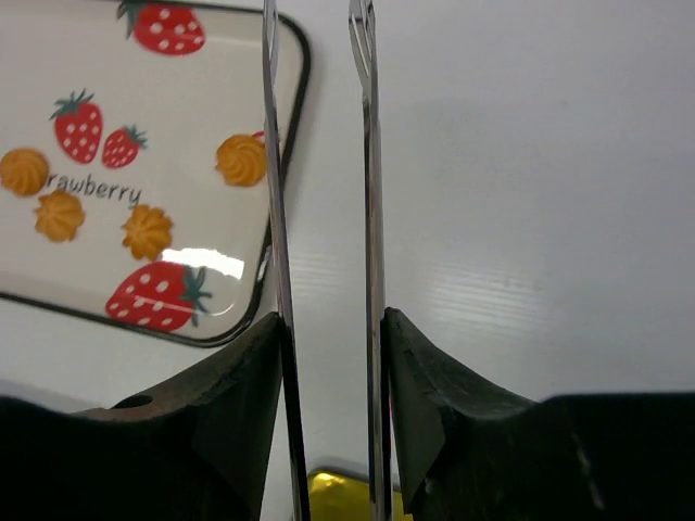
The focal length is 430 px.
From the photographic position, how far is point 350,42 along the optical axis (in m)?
0.334

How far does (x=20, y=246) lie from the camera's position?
14.37 inches

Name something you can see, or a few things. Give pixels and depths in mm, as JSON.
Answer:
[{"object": "tray", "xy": [186, 99], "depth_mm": 349}]

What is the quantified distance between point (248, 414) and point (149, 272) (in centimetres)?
29.0

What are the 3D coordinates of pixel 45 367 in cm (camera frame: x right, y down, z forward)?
(-25.4, 8.7, 35.4)

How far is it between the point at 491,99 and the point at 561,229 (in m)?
0.107

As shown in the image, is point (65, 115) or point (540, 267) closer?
point (540, 267)

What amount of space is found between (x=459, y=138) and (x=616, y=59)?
12.1cm

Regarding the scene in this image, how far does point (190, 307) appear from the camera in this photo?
335 millimetres

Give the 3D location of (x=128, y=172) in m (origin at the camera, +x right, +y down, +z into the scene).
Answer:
(-0.183, -0.076, 0.354)

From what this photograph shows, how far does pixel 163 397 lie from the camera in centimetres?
7.6

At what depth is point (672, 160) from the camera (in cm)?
28.9

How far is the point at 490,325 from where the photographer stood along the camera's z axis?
0.981 ft

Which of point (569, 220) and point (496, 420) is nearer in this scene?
point (496, 420)

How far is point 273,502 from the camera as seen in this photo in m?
0.315

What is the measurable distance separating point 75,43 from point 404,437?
0.440 m

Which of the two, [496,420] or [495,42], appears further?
[495,42]

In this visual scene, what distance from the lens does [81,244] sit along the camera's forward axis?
35.6 centimetres
